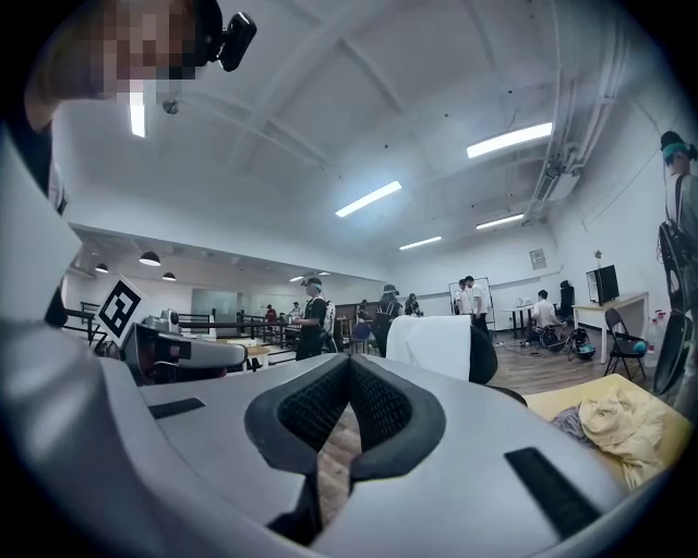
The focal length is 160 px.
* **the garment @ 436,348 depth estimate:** 0.3 m
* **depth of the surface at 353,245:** 5.8 m
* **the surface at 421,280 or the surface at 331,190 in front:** the surface at 331,190
